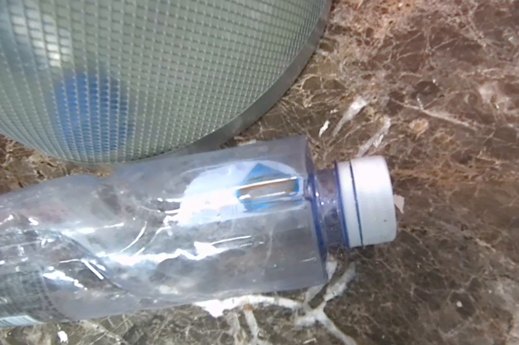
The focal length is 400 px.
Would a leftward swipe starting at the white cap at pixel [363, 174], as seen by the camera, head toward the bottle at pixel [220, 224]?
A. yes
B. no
A.
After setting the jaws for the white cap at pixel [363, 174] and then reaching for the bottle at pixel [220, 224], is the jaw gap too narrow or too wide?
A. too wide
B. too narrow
B.
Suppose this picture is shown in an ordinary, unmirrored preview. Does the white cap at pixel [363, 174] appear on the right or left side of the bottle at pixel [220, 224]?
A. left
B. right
B.
